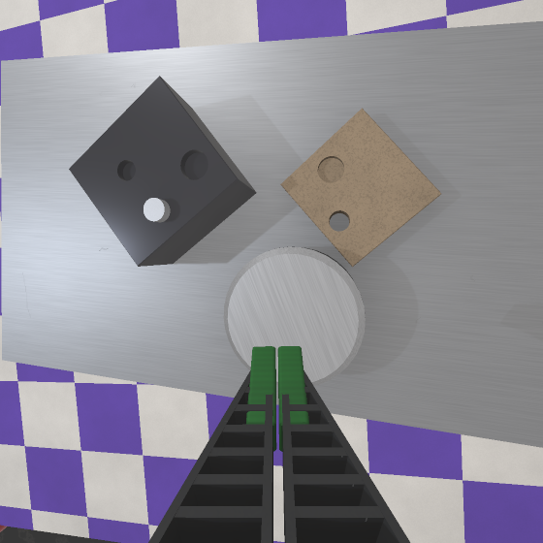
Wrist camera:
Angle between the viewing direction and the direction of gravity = 12°
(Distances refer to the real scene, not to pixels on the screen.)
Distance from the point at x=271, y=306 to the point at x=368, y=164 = 10 cm
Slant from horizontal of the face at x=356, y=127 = 0°
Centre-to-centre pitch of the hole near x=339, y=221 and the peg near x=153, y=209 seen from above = 11 cm
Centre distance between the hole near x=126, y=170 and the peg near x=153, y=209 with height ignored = 3 cm
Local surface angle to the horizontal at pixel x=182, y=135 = 0°
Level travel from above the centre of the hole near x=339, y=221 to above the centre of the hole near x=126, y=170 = 13 cm
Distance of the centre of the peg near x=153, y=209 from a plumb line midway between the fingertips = 10 cm
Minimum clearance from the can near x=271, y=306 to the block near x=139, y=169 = 4 cm
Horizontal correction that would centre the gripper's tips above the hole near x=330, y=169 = 9 cm
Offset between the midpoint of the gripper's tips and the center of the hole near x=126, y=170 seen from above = 14 cm
